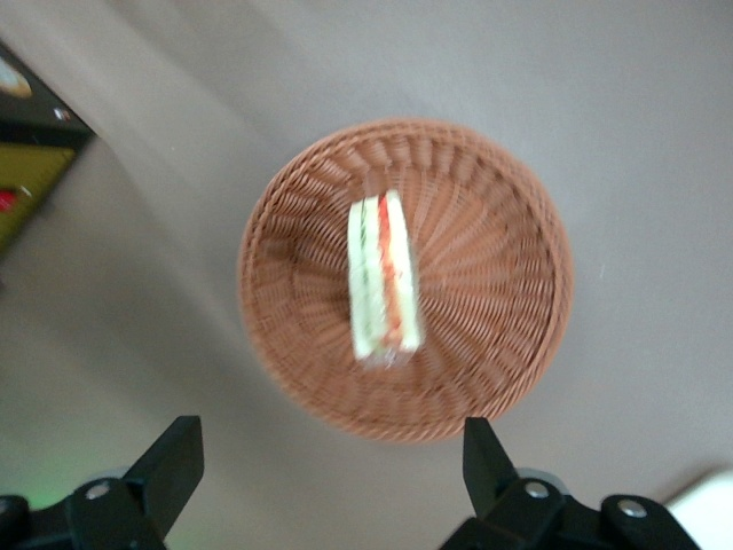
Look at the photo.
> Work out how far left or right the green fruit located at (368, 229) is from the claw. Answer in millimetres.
This image doesn't seem to have a green fruit in it.
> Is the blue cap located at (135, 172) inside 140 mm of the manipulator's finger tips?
I can't see the blue cap here.
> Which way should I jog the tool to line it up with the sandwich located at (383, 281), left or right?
right
